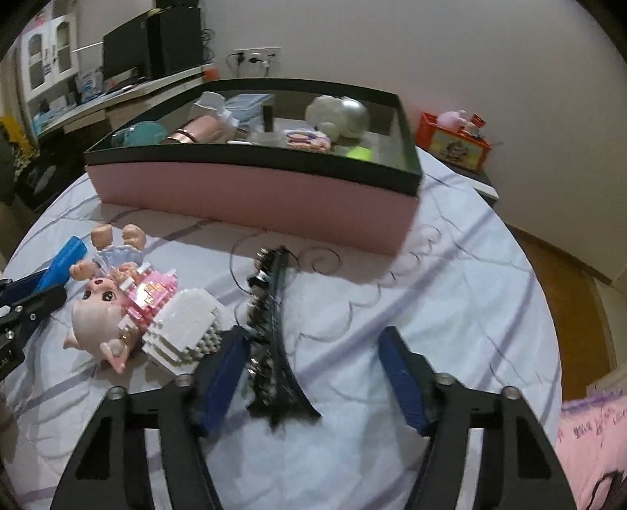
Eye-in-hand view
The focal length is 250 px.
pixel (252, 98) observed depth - 10.6in.
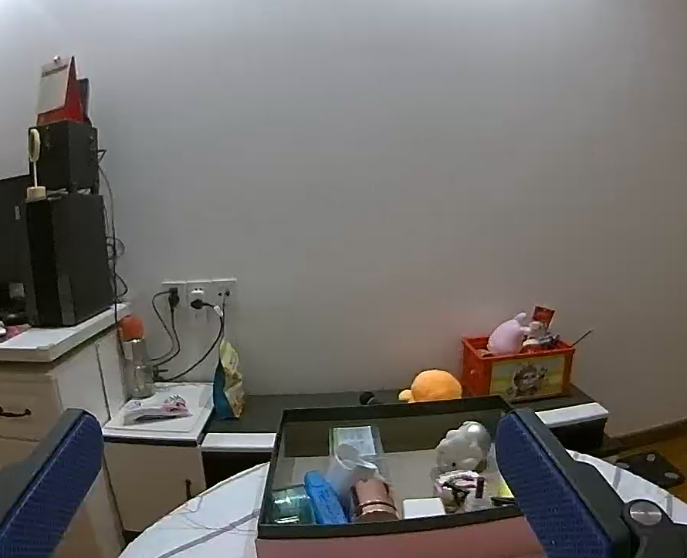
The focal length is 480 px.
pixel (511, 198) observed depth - 58.3in.
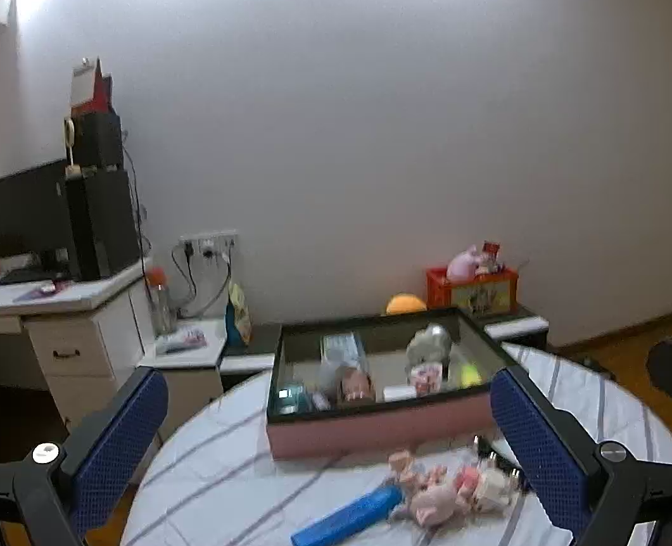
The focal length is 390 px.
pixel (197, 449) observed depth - 14.7in.
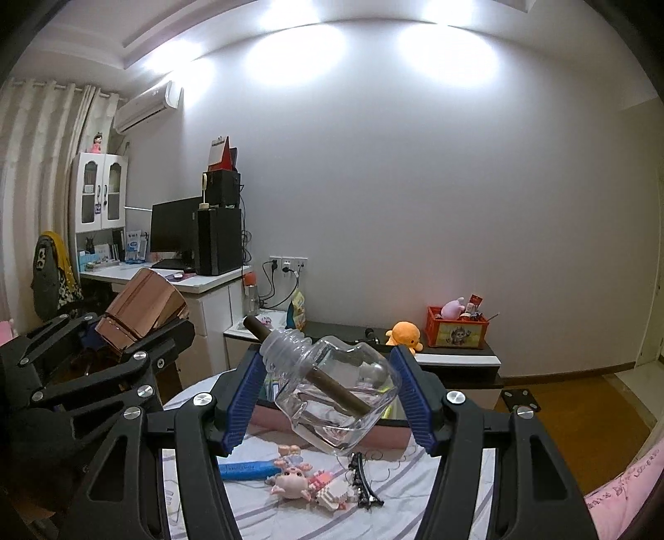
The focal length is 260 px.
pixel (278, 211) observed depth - 57.6in.
